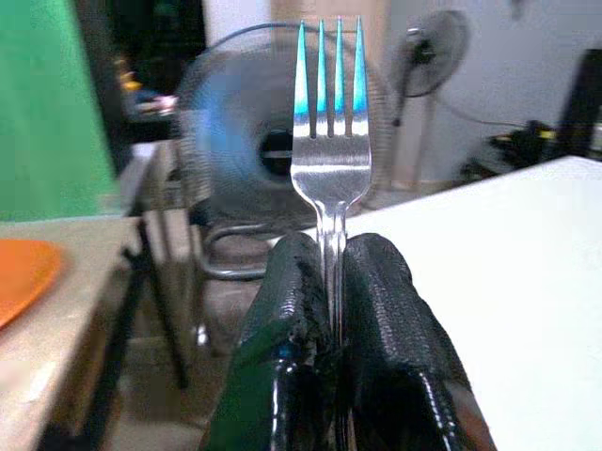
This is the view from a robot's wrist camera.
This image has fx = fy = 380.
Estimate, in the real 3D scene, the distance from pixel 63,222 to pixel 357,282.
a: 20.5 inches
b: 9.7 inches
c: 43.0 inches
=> a: 20.5 inches
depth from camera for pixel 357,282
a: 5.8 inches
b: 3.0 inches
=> b: 3.0 inches
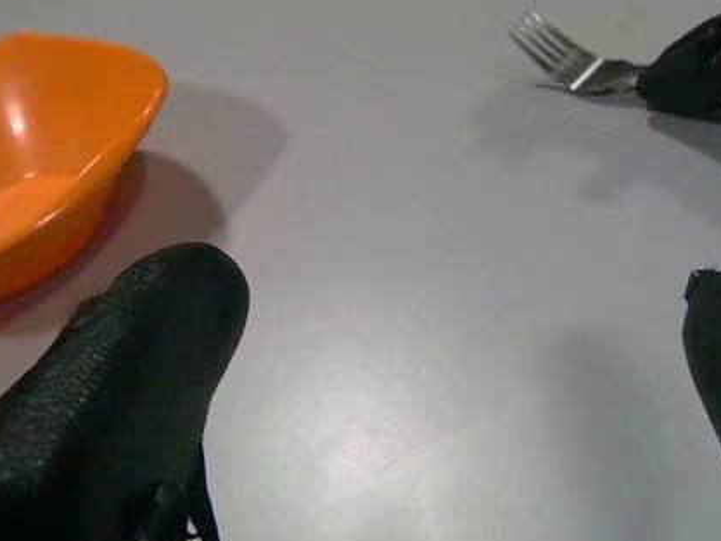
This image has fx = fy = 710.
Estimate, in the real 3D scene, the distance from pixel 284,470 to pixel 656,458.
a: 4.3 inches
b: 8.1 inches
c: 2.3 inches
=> a: 4.3 inches
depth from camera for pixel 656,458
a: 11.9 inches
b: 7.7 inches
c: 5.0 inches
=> b: 7.7 inches
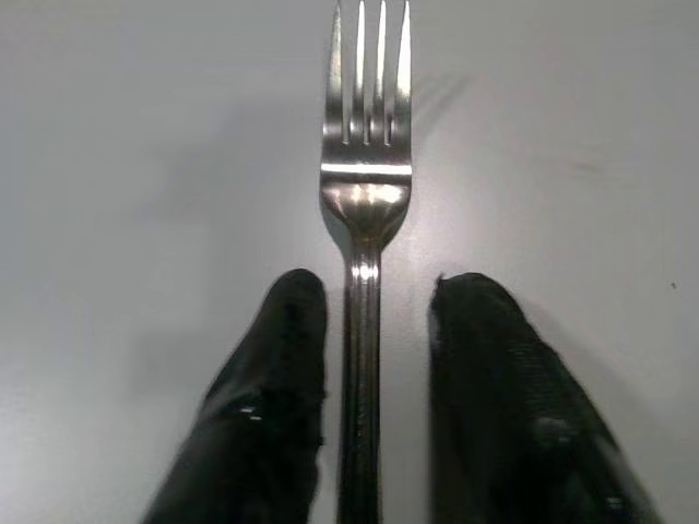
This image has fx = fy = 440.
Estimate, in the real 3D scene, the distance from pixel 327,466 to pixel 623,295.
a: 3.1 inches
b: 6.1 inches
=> a: 3.1 inches
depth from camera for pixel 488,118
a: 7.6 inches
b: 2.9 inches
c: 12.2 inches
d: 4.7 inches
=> d: 4.7 inches
